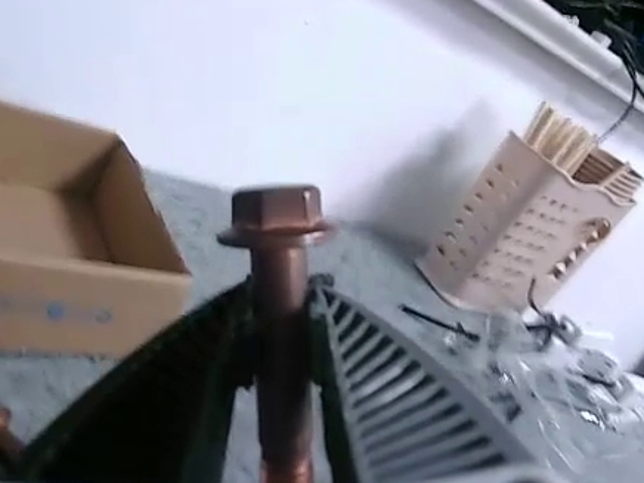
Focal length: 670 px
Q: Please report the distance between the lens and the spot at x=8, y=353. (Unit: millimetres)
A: 293 millimetres or so.
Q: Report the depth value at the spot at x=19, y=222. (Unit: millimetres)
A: Depth: 372 millimetres.
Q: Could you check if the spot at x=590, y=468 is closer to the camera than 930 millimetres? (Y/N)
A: Y
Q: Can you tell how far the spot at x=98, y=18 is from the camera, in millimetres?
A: It's about 434 millimetres away.
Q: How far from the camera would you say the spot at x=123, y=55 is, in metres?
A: Close to 0.458 metres.
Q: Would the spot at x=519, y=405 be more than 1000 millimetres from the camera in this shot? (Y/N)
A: N
